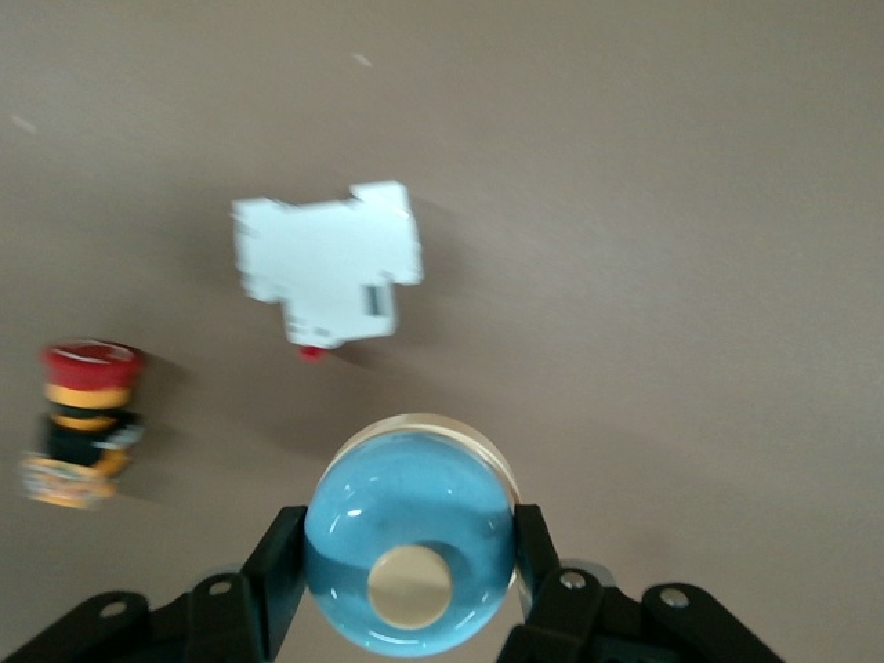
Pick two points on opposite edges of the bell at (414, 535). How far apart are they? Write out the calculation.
True span ≈ 5.4 cm
Edge pixels: (305, 528), (514, 542)
Span in pixels = √((514 − 305)² + (542 − 528)²) = 209 px
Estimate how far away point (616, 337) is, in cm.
27.9
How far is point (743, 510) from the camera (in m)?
0.29
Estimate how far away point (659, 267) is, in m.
0.27
